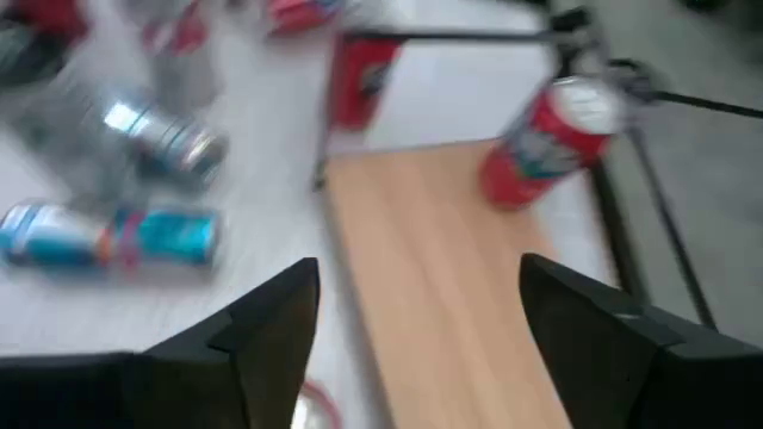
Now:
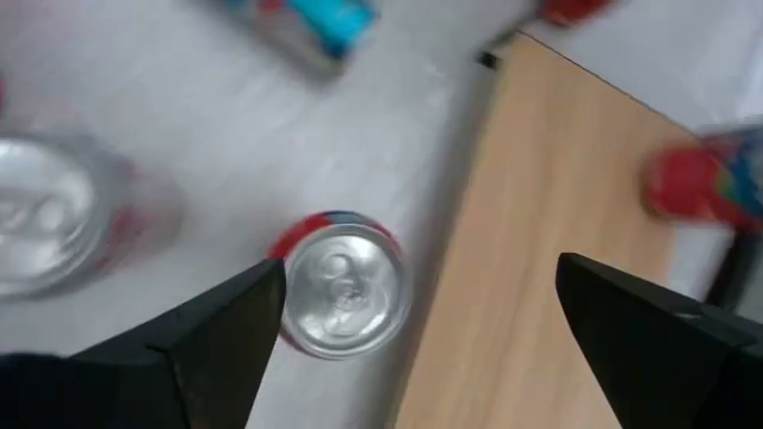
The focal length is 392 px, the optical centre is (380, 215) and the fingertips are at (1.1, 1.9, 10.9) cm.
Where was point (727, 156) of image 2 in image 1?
[511, 150]
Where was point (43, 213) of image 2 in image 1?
out of view
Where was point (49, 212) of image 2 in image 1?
out of view
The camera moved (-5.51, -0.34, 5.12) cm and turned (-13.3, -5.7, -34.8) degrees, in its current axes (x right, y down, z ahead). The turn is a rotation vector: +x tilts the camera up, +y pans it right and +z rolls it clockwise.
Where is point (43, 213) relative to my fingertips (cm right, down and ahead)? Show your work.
Same point in image 1: out of view, so can't triangulate
Depth by eye ≈ 12.6 cm
Right of the camera ≈ -11.0 cm
Down from the camera ≈ 0.0 cm
Offset = (right, down, depth) - fingertips = (-11.0, 0.0, 12.6) - (1.1, 1.9, 10.9) = (-12.1, -1.9, 1.7) cm
Would the fingertips close on that exact spot? no
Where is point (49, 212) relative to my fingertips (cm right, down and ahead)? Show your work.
Same point in image 1: out of view, so can't triangulate
Depth by eye ≈ 12.6 cm
Right of the camera ≈ -10.8 cm
Down from the camera ≈ -0.1 cm
Offset = (right, down, depth) - fingertips = (-10.8, -0.1, 12.6) - (1.1, 1.9, 10.9) = (-11.9, -2.0, 1.7) cm
Would the fingertips close on that exact spot? no
